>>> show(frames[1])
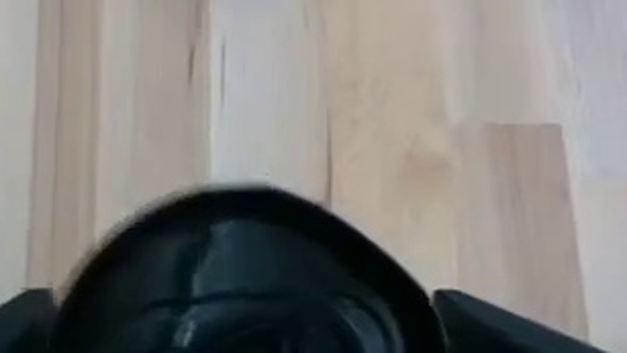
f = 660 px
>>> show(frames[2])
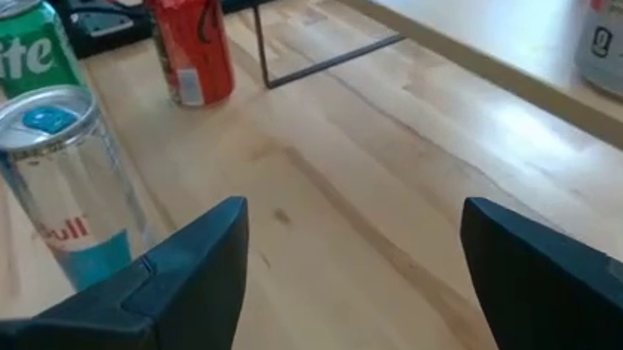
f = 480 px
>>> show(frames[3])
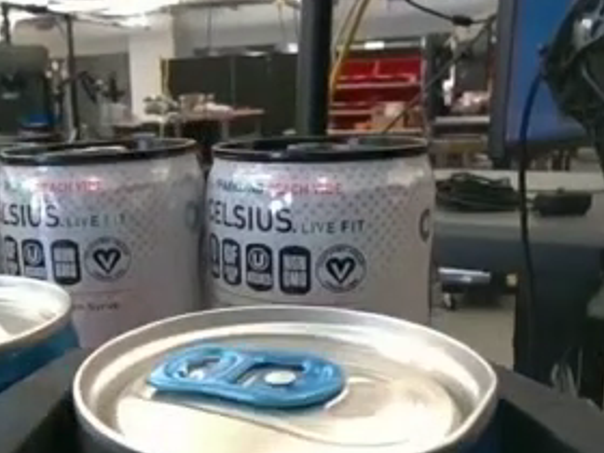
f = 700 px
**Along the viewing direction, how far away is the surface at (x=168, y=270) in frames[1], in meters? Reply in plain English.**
Maybe 0.090 meters.

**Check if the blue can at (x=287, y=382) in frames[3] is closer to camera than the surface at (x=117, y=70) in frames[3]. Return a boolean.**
true

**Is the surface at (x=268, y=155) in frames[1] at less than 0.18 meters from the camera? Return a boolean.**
false

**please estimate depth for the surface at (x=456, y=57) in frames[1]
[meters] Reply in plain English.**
Approximately 0.276 meters.

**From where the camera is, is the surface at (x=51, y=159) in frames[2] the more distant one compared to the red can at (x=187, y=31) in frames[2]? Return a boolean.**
false

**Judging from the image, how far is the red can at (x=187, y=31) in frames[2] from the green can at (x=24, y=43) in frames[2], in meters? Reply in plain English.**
About 0.128 meters apart.

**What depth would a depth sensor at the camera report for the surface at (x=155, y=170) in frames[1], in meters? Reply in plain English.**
Maybe 0.251 meters.

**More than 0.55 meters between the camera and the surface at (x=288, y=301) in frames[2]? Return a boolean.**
false

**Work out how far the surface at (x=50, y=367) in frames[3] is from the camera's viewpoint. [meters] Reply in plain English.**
0.093 meters or so.

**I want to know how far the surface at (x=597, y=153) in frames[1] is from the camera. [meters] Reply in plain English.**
0.271 meters, roughly.

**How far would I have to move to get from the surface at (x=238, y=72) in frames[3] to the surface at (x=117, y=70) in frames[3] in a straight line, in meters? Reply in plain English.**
~0.897 meters

